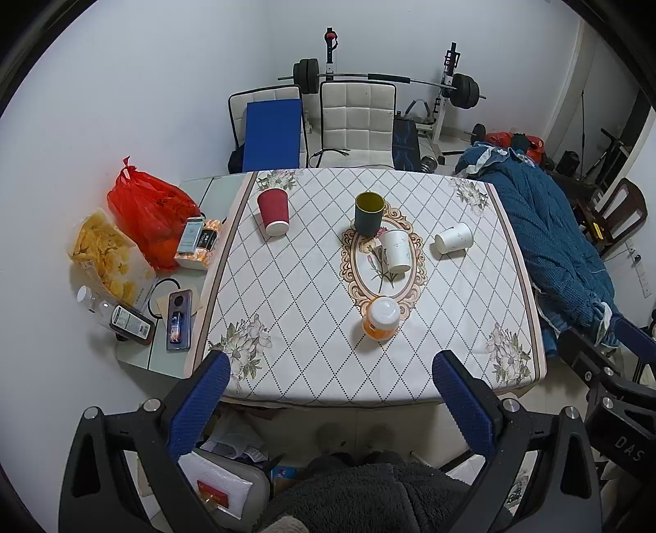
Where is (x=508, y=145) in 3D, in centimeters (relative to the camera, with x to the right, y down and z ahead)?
(177.7, -132.7, 177.0)

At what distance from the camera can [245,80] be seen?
3.832ft

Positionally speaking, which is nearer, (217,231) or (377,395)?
(377,395)

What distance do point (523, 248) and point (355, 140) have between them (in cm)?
116.7

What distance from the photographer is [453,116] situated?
2.00 m

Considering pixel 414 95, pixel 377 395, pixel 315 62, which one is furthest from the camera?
pixel 414 95

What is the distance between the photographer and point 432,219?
689 millimetres

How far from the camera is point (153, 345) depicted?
1.760ft

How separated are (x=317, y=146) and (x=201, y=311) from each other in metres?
1.28

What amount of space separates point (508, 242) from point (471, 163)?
4.185 feet

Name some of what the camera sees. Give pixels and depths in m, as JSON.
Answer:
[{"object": "red ribbed cup", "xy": [274, 212], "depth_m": 0.632}, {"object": "patterned counter", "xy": [312, 287], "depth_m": 0.599}, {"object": "dark cup", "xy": [369, 213], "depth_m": 0.567}, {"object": "orange jar", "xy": [380, 319], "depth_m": 0.462}, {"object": "white paper cup", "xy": [397, 251], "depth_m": 0.569}, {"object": "red plastic bag", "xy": [149, 213], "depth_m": 0.541}]

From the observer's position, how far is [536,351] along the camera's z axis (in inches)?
19.02

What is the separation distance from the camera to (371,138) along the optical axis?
1.29 m

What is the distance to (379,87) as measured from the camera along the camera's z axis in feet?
3.36

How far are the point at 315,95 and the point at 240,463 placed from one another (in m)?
2.50

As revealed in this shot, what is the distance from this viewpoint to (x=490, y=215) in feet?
2.29

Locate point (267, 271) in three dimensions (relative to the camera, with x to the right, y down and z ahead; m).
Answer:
(-0.158, -0.018, 0.624)

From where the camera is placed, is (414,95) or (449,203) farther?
(414,95)
